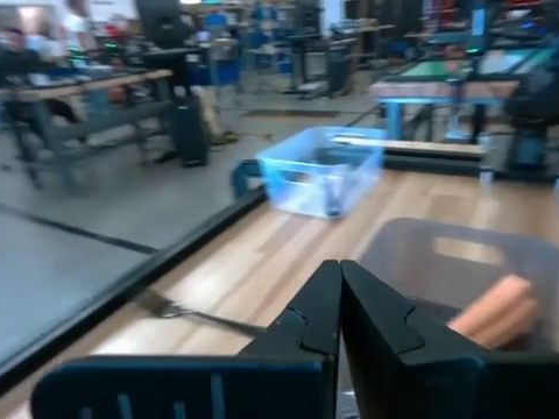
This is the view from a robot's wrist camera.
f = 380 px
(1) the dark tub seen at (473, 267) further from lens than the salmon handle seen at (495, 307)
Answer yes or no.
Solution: yes
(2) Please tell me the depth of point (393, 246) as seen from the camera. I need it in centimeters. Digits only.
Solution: 34
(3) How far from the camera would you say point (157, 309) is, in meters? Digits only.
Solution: 0.39
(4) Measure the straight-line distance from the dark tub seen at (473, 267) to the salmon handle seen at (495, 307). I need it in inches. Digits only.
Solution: 2
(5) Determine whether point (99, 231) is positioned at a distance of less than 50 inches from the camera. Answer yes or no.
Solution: no
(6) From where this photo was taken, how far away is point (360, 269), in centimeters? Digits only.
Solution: 10
